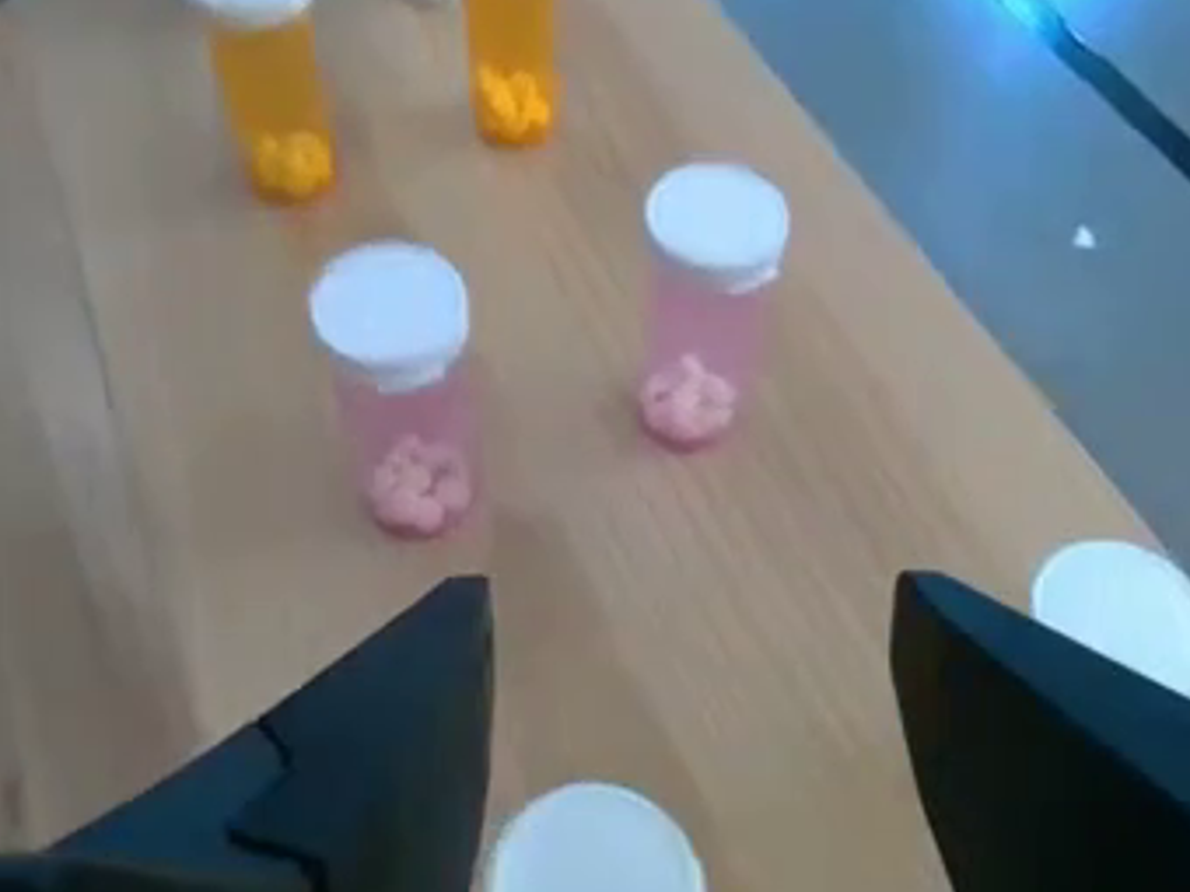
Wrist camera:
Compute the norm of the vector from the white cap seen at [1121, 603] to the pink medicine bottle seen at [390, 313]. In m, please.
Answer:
About 0.122m apart.
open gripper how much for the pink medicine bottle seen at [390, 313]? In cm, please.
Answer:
Approximately 2.3cm.
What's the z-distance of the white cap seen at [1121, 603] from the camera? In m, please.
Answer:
The depth is 0.164m.
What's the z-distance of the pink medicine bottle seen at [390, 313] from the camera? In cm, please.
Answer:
The pink medicine bottle seen at [390, 313] sits about 19.0cm away.
